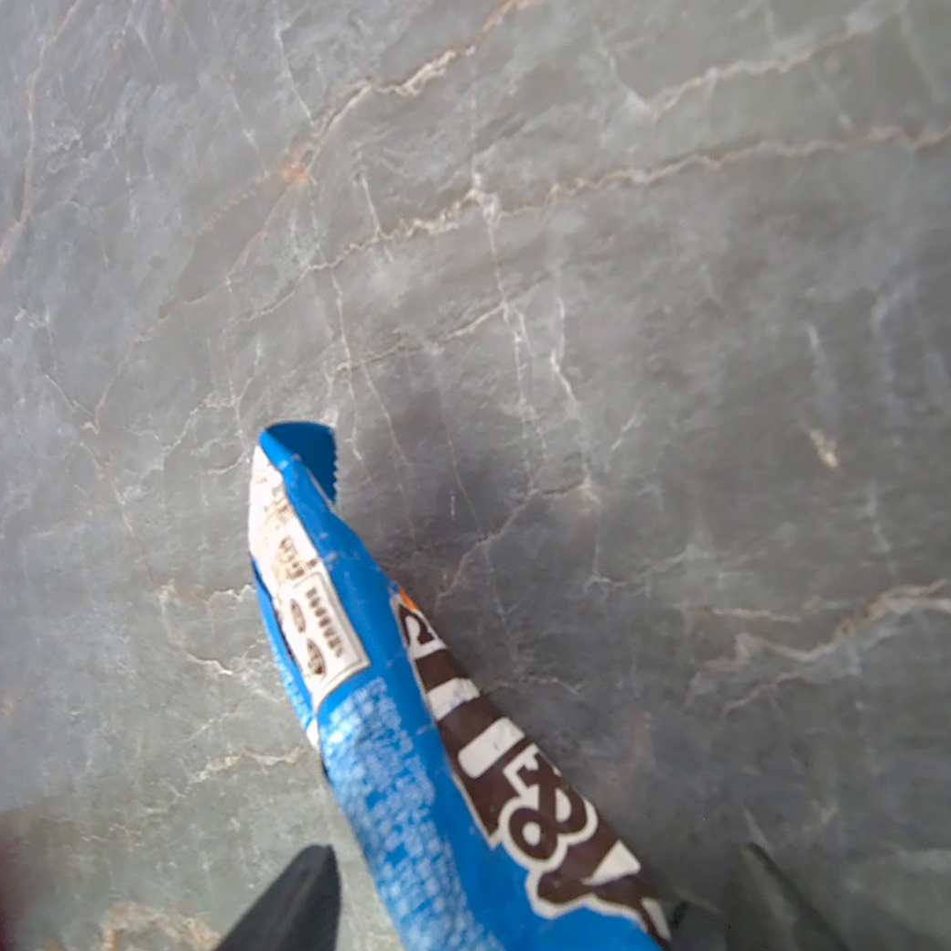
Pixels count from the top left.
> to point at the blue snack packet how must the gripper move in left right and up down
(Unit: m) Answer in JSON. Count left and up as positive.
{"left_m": 0.014, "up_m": 0.020}
